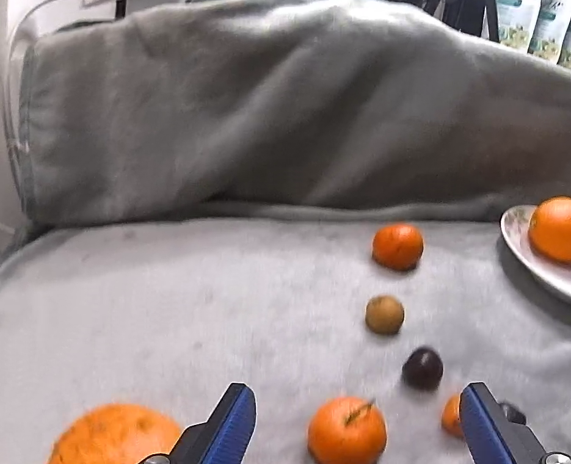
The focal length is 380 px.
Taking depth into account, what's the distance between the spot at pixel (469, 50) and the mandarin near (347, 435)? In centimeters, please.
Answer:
Roughly 32.2 cm.
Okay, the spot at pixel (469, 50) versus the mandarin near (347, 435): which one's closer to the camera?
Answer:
The mandarin near (347, 435).
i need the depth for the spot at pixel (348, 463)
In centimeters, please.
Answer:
Roughly 14.1 cm.
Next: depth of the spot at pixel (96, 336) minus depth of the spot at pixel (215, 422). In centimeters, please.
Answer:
Roughly 13.4 cm.
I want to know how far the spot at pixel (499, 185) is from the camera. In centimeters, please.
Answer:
Roughly 36.2 cm.
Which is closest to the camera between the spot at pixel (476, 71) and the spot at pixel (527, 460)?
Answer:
The spot at pixel (527, 460).
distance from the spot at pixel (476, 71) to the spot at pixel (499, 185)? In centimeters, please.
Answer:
Roughly 13.8 cm.
